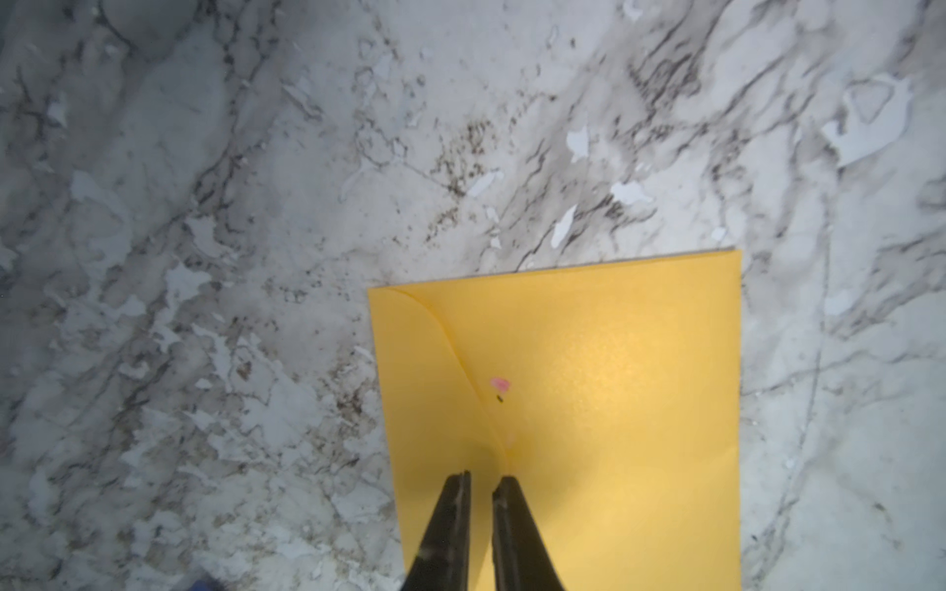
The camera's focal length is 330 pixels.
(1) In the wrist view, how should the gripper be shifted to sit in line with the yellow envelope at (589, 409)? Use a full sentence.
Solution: Aiming the tool tip at the yellow envelope without moving forward requires 3.3 cm to the right and 1.7 cm up.
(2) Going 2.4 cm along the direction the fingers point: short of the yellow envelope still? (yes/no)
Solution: No.
